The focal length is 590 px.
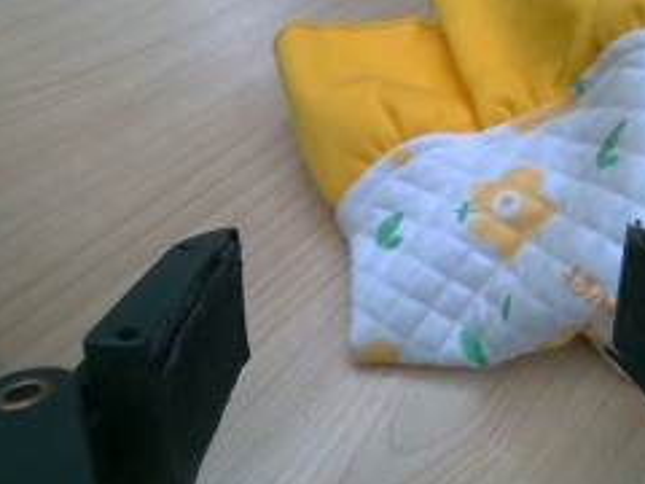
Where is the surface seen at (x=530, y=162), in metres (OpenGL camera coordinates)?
(0.066, 0.025, -0.180)

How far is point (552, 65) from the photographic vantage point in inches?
7.44

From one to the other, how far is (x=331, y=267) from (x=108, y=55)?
6.37 inches

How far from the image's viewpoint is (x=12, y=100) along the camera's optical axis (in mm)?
271

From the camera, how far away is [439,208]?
18.5cm

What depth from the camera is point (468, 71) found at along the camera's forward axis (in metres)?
0.206

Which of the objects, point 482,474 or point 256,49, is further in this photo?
point 256,49

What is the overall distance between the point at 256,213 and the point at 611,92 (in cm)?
13.3

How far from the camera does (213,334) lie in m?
0.089

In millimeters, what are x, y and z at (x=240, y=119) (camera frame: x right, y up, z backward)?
(-35, 54, -259)

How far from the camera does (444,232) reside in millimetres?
181

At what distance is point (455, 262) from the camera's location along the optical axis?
0.584 feet

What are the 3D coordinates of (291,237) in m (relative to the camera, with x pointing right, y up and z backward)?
(-0.011, 0.002, -0.223)

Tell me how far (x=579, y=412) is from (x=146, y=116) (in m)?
0.209

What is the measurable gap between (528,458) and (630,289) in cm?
9.7

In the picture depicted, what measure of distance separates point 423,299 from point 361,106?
0.071 m

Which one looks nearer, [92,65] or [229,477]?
[229,477]

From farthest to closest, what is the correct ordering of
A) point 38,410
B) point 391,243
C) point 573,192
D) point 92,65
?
point 92,65, point 391,243, point 573,192, point 38,410

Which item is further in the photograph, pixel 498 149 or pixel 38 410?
pixel 498 149

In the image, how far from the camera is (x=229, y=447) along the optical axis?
0.182 m

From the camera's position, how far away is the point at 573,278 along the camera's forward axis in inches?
5.81

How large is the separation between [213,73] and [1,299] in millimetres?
132

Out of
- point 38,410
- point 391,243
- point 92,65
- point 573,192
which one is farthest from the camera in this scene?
point 92,65
